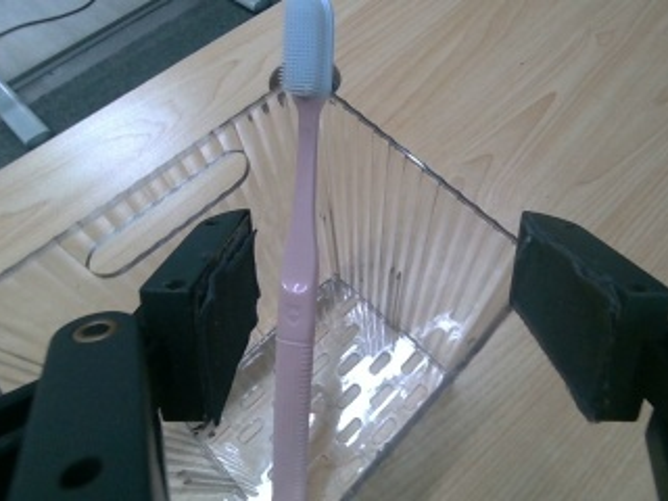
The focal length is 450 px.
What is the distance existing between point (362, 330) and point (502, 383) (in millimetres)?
67

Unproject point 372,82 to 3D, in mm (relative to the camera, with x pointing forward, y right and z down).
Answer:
(304, 26, -113)

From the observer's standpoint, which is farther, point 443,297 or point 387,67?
point 387,67

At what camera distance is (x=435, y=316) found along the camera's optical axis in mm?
176

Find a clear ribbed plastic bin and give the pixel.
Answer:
(406,230)

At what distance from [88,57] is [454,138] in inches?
54.79

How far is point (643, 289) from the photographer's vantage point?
0.233 feet

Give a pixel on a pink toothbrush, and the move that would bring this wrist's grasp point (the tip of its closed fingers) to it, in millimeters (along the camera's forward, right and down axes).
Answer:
[297, 272], offset (27, -26, 5)

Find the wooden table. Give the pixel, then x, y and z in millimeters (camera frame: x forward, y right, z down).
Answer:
(625, 115), at (271, 181, -84)

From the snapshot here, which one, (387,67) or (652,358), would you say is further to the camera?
(387,67)

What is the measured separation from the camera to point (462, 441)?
0.615ft

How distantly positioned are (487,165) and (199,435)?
20.6 cm

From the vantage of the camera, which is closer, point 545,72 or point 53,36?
point 545,72

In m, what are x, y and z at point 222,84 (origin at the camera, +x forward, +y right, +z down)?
(0.316, -0.076, -0.114)

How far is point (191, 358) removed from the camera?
7.7cm

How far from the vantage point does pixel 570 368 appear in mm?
83

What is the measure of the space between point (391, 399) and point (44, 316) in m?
0.136

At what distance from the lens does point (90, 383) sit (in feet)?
0.205

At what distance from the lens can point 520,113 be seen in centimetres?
27.9

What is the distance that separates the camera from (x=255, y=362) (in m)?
0.212
